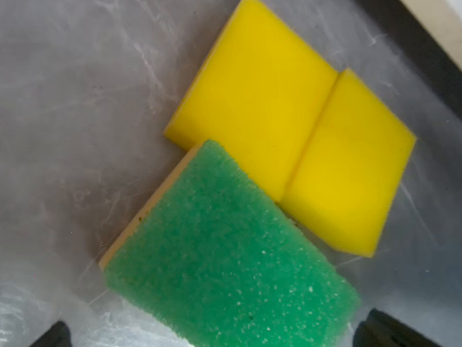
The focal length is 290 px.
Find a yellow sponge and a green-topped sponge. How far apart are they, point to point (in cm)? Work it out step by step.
Yellow sponge: pixel (343, 184), depth ≈ 17.1 cm
Green-topped sponge: pixel (211, 260), depth ≈ 12.5 cm
Difference across the image ≈ 8.2 cm
Depth difference = 17.1 - 12.5 = 4.6 cm
Distance = √(difference across the image² + depth difference²) = √(8.2² + 4.6²) = 9.4 cm
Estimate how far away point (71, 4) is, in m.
0.151
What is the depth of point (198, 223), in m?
0.124
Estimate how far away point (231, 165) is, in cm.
13.1
